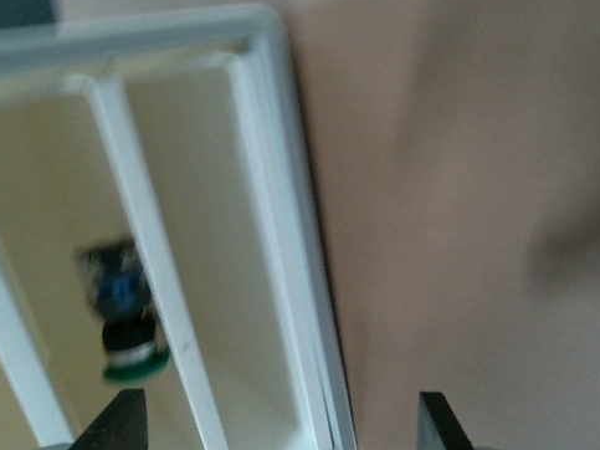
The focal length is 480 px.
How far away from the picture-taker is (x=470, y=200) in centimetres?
18.4

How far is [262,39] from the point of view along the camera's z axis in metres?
0.233

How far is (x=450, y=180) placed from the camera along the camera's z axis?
0.190 metres

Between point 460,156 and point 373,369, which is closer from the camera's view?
point 460,156

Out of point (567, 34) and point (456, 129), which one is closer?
point (567, 34)

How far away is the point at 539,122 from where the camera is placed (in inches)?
6.04

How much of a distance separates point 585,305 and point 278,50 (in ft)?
0.573

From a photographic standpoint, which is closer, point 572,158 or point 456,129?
point 572,158

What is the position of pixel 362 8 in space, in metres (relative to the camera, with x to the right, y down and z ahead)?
(0.026, -0.091, 0.202)

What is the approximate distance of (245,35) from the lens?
229mm

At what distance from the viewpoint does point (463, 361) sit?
21.1 centimetres

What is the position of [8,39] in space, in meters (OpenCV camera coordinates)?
(-0.103, -0.065, 0.173)

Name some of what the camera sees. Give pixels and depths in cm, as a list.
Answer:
- green button (124,313): 30.2 cm

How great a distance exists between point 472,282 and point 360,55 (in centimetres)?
10.8

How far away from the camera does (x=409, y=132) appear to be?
7.86 inches

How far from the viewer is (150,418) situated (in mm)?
338

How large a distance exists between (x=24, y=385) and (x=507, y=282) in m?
0.194

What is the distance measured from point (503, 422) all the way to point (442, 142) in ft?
0.399
